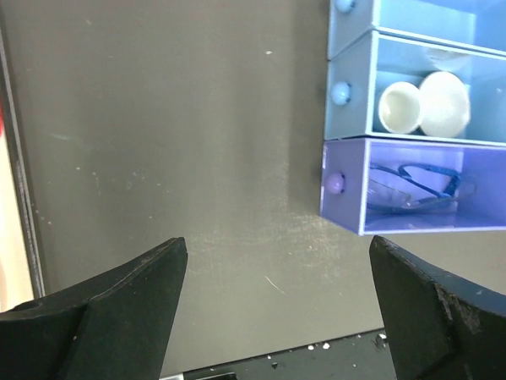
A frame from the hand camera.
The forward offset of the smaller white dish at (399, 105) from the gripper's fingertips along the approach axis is 180 millimetres.
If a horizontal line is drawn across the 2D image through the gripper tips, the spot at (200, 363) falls below it.
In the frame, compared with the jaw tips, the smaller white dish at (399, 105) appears higher.
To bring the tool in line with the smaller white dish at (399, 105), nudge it right.
